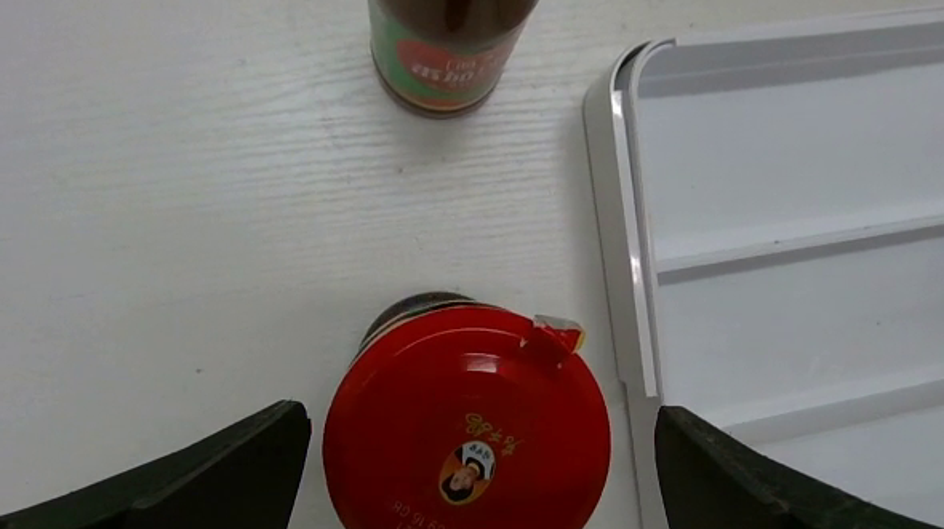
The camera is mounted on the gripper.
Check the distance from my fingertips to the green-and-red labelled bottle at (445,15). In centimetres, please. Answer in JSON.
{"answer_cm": 10.6}

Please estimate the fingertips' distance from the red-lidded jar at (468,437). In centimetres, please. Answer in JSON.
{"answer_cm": 1.1}

